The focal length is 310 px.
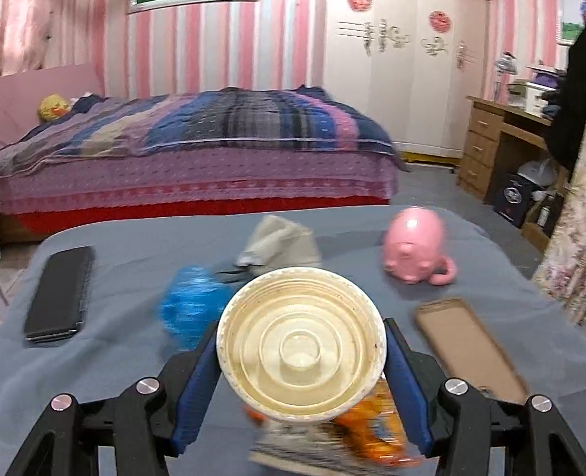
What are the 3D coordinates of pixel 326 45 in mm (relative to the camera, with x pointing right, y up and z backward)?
(256, 1526, -2112)

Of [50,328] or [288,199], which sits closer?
[50,328]

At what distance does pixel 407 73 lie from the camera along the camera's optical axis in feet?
7.407

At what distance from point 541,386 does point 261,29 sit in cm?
317.5

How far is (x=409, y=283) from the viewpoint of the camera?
34.9 centimetres

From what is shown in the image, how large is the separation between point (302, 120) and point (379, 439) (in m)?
1.163

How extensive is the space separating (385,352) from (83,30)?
3610mm

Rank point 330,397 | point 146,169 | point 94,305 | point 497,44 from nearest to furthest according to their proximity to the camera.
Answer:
point 330,397
point 94,305
point 146,169
point 497,44

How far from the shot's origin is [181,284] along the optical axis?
26.2 centimetres

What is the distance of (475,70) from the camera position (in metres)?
2.229

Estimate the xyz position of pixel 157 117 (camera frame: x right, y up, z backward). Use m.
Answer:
(-0.627, 0.560, -1.270)

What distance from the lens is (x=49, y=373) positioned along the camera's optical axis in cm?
20.0

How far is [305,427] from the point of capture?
0.178 metres

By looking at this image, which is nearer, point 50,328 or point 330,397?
point 330,397

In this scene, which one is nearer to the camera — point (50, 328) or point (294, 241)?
point (50, 328)

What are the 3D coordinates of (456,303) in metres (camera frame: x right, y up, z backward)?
(0.185, -0.073, -0.311)

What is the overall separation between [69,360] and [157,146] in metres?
1.034

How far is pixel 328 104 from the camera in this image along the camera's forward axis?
1539 millimetres

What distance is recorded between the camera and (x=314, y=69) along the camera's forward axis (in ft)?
8.912

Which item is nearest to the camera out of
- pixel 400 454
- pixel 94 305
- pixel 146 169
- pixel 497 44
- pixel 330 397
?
pixel 330 397

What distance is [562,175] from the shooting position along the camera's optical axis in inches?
48.57

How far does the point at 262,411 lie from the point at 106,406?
1.93 inches

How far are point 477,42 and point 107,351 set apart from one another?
128.96 inches
